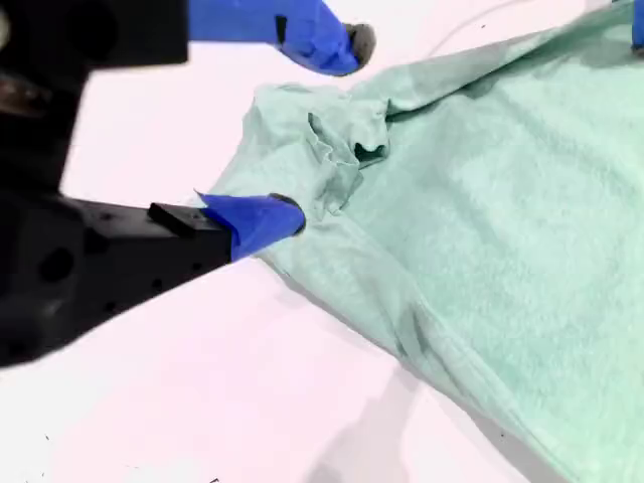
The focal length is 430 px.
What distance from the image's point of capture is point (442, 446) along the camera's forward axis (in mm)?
164

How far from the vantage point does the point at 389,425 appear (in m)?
0.177
